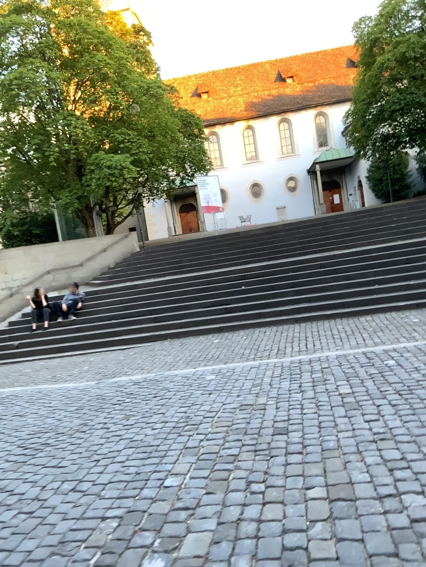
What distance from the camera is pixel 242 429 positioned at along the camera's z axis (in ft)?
13.0

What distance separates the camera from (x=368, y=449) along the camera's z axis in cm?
318

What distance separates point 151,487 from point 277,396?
6.46 ft

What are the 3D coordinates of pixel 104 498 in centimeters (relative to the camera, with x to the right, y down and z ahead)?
(-70, 143, 307)

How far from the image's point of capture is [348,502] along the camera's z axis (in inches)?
101

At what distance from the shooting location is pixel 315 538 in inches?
89.9

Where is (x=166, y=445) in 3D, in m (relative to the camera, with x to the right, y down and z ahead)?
(-0.37, 1.37, 3.86)

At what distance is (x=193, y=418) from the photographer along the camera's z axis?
14.7ft

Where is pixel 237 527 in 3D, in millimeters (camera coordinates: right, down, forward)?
(134, 1315, 2494)

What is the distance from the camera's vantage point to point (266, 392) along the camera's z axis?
16.4ft

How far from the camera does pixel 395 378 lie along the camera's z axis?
4.75m

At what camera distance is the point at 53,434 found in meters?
4.69

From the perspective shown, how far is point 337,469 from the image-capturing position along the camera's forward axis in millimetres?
2959

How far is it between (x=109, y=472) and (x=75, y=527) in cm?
72
